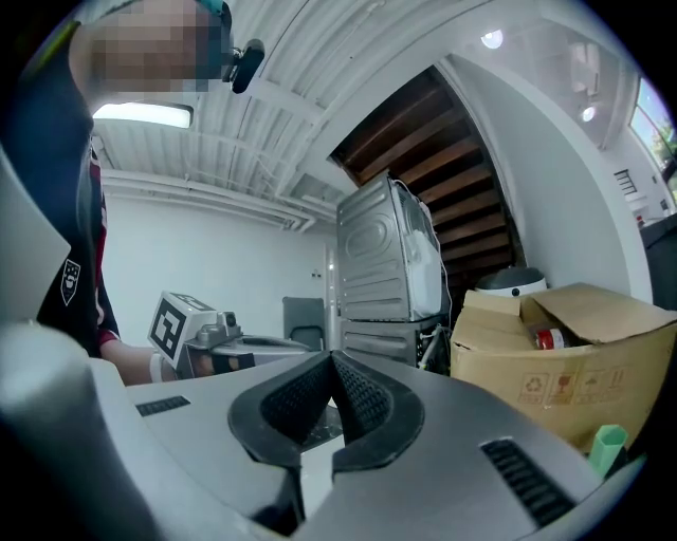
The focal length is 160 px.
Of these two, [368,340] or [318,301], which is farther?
[318,301]

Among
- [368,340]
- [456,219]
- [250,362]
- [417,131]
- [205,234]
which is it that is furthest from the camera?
[205,234]

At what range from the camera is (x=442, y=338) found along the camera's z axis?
2.381 feet

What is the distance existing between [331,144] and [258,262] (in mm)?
1719

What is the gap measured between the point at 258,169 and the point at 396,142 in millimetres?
1586

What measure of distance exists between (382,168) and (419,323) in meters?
1.441

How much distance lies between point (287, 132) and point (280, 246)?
1.537 m

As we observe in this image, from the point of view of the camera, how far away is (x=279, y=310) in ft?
6.968

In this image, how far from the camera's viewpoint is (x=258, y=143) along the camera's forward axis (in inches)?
51.27

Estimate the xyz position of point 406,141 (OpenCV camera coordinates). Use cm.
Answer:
(62.2, -117.3, 114.9)

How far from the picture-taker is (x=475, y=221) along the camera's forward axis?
1.377m

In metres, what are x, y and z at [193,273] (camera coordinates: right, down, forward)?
(-1.785, 0.036, 1.570)

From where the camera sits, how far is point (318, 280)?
102.91 inches

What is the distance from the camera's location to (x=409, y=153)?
1.195 metres

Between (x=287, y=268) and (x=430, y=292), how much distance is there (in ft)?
6.675

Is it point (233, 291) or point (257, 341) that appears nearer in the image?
point (257, 341)

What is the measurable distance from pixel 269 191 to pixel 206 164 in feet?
2.975

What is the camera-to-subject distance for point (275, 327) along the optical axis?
2033 mm

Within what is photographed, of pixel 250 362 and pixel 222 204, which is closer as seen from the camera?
pixel 250 362

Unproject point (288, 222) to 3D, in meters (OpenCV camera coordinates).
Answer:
(-0.778, -0.748, 2.380)

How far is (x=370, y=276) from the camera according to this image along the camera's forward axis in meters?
0.845

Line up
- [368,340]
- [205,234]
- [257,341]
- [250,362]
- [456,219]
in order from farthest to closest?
[205,234]
[456,219]
[368,340]
[257,341]
[250,362]

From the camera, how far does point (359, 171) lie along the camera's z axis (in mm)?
1584
